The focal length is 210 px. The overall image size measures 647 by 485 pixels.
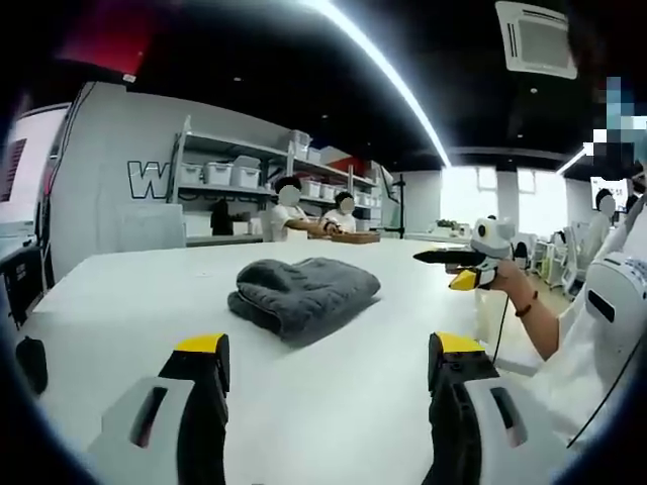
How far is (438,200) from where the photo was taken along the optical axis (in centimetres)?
522.8

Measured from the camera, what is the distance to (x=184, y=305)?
1.013 feet

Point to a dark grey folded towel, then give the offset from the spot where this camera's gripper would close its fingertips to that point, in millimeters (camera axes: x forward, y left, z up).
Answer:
(308, 288), offset (195, 26, -18)

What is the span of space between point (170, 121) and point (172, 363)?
3.143 m

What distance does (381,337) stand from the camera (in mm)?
264

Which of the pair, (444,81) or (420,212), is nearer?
(444,81)

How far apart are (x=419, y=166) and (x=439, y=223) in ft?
8.095

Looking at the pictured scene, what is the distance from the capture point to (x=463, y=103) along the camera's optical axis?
89.96 inches

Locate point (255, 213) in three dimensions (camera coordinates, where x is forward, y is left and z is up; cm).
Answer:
(303.9, 107.2, 43.6)

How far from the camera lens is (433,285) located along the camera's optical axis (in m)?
0.501

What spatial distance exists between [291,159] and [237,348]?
285.5cm

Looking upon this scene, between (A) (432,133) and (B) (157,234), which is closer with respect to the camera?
(B) (157,234)

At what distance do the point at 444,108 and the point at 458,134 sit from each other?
111.0 cm

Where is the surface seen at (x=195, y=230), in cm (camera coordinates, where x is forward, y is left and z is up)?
(206.5, 147.2, 13.6)

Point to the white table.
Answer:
(130, 303)

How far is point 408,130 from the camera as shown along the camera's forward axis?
139.81 inches

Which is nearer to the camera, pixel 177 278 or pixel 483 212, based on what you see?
pixel 177 278

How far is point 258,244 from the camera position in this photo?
1269mm

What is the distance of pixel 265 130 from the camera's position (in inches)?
120.84
